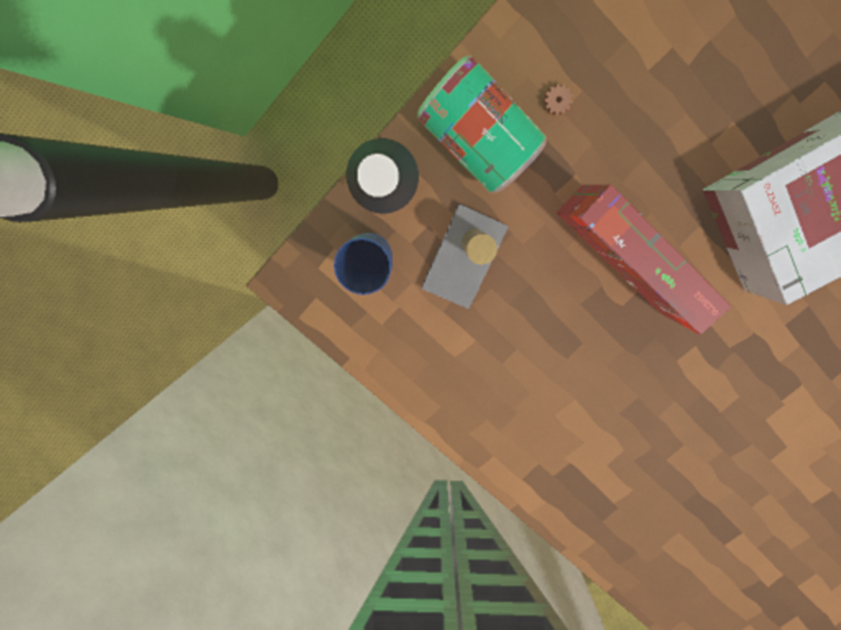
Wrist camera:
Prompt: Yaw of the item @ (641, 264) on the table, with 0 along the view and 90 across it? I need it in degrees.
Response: About 47°

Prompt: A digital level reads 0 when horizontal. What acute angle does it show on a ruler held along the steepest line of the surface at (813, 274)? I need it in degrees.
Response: About 0°

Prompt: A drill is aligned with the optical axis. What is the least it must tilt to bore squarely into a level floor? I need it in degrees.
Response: About 16°

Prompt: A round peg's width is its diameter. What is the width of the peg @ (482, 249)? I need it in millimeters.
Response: About 30 millimetres

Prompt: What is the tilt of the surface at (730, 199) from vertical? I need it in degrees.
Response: About 0°

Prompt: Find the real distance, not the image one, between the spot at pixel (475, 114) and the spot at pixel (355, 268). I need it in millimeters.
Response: About 208 millimetres

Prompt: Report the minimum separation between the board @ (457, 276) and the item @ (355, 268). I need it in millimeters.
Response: About 43 millimetres

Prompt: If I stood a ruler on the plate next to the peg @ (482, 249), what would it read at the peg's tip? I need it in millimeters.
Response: About 58 millimetres

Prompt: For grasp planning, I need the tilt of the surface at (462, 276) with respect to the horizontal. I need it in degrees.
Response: About 0°

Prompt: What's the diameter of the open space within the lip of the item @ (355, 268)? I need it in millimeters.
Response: About 52 millimetres

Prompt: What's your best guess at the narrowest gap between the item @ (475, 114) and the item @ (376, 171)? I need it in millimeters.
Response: About 30 millimetres

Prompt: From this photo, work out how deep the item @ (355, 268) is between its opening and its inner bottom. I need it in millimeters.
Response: About 81 millimetres

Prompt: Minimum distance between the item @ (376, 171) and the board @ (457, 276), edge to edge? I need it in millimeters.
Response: About 49 millimetres

